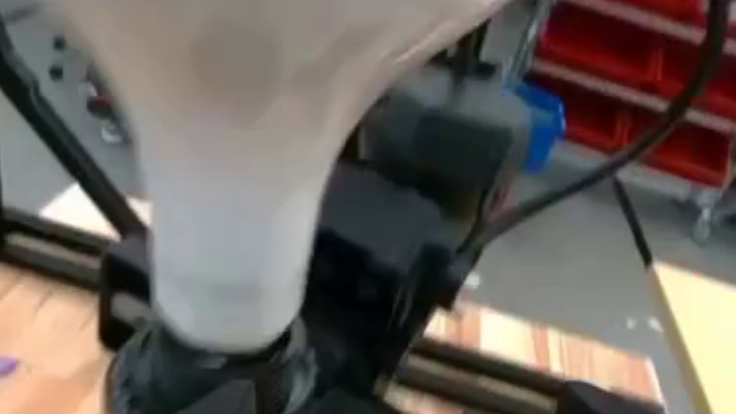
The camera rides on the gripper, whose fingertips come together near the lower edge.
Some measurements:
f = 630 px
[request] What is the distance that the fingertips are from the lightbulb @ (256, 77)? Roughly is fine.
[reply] Approx. 6 cm.
